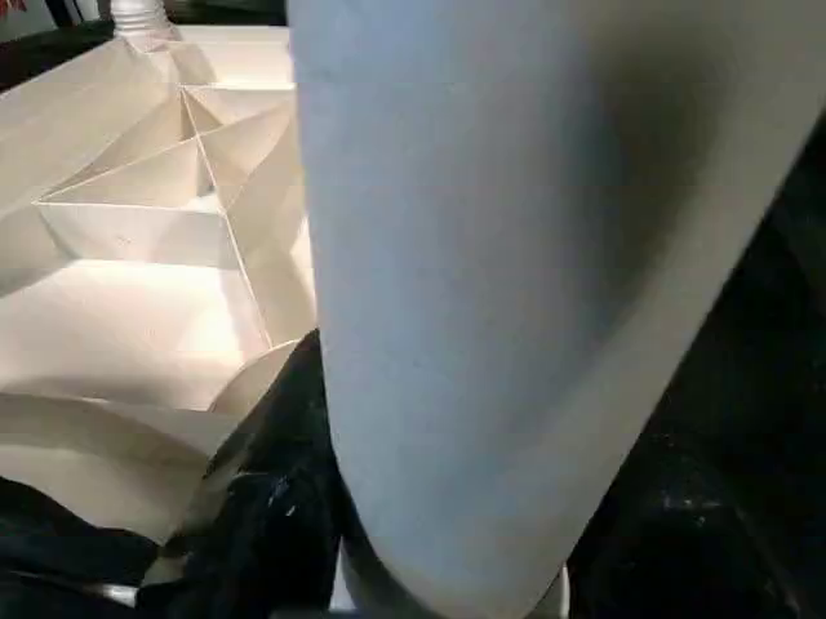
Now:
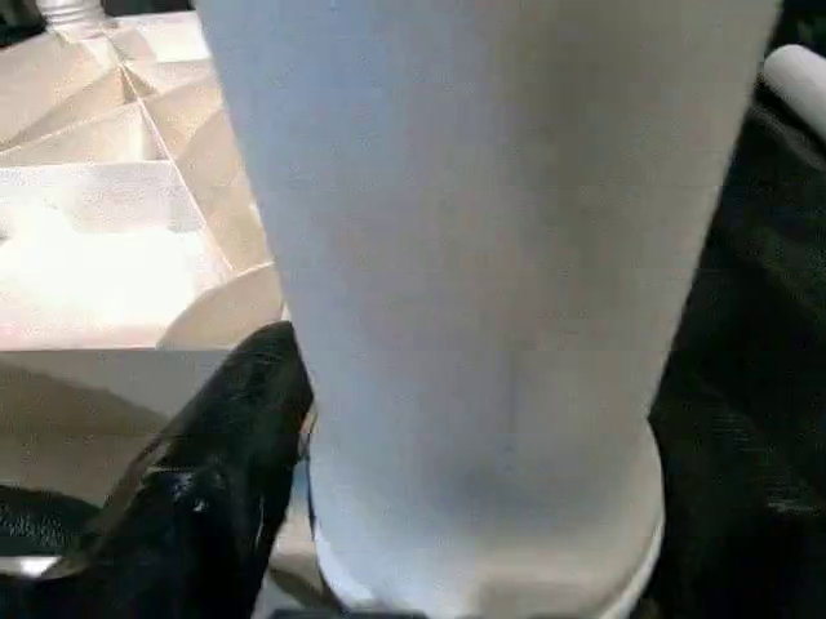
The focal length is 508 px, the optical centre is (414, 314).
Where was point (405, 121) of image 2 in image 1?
[553, 449]
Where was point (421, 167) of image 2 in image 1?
[556, 469]
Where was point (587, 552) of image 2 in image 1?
out of view
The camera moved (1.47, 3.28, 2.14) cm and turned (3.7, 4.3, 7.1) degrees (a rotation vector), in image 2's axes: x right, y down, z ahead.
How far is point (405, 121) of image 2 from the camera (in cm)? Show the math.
Same point in image 1: (553, 449)
Lens distortion: small
Without the rotation = (553, 449) rotated by (-3.7, -4.3, -7.1) degrees = (532, 466)
Parallax in y = 466 − 121 = 345 px
Pixels from centre = 466 − 314 = 152 px
Depth = (focal length × move down − pixels from centre × move ahead) / parallax = (508 × 3.28 − 152 × 2.14) / 345 = (1666.24 − 325.28) / 345 = 1340.96 / 345 = 3.9 cm
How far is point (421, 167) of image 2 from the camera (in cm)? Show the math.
Same point in image 1: (556, 469)
Lens distortion: small
Without the rotation = (556, 469) rotated by (-3.7, -4.3, -7.1) degrees = (538, 486)
Parallax in y = 486 − 167 = 319 px
Pixels from centre = 486 − 314 = 172 px
Depth = (focal length × move down − pixels from centre × move ahead) / parallax = (508 × 3.28 − 172 × 2.14) / 319 = (1666.24 − 368.08) / 319 = 1298.16 / 319 = 4.1 cm
